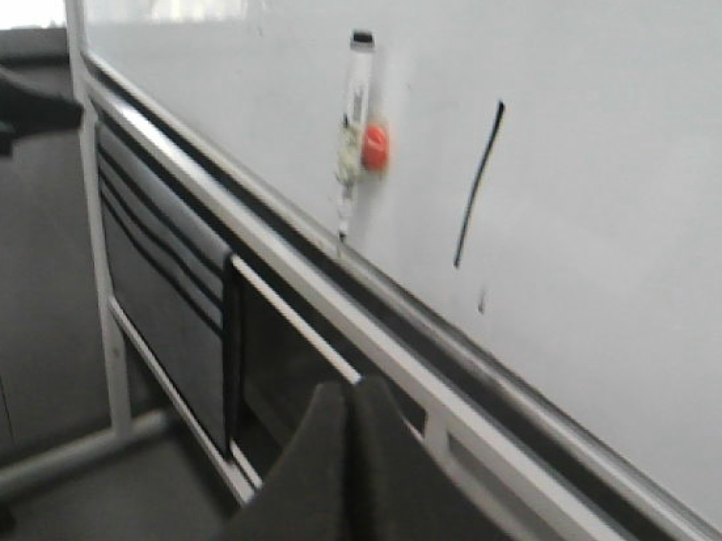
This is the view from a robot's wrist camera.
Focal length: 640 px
Has point [277, 288] got more than 82 cm of space between it and the camera? Write 1 for yes and 0 for no.
0
Has point [26, 349] got more than 50 cm of space between it and the camera? Write 1 for yes and 0 for no.
1
Has point [122, 41] got more than 110 cm of space between it and the camera? Write 1 for yes and 0 for no.
0
Has point [167, 96] got more than 100 cm of space between it and the camera? Write 1 for yes and 0 for no.
0
Has point [112, 266] got more than 250 cm of space between it and the camera? Write 1 for yes and 0 for no.
0
